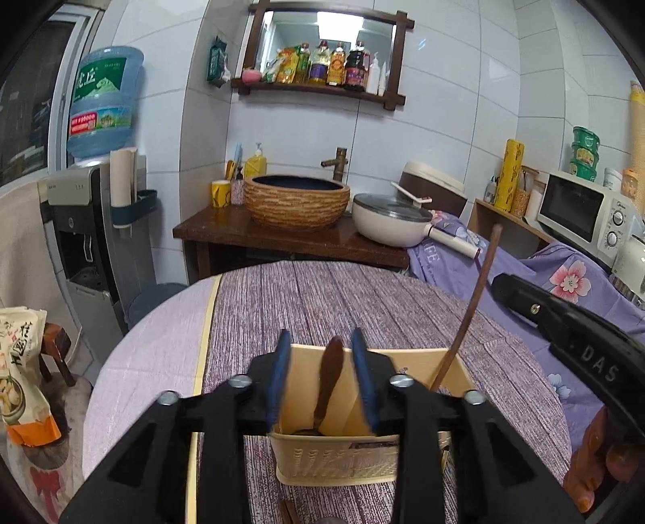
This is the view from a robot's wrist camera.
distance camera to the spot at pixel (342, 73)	30.9 in
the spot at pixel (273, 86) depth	32.5 in
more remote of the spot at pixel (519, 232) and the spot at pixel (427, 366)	The spot at pixel (519, 232)
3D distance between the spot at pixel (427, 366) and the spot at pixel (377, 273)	17.6 in
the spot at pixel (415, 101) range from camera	35.1 in
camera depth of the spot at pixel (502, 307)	23.8 in
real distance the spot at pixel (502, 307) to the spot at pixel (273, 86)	47.1 in
